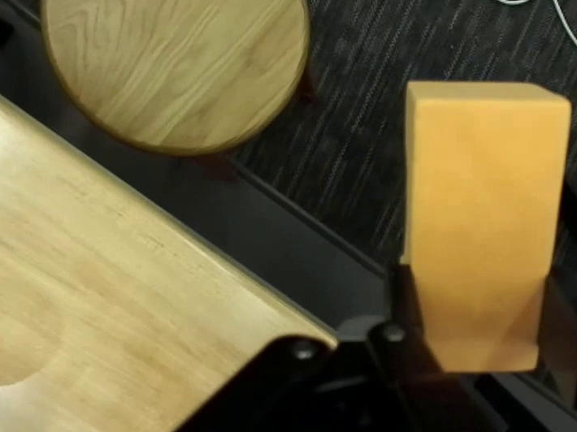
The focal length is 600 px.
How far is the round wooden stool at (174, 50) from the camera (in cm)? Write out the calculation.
True size ≈ 34.5 cm
Edge pixels: (48, 50), (306, 50)
Size in the image = 306 - 48 = 258 px
Distance = focal length · true size / size in the image = 600 · 34.5 / 258 = 80.2 cm
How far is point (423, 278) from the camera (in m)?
0.162
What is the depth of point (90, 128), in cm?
146.5
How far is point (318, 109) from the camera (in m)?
1.477
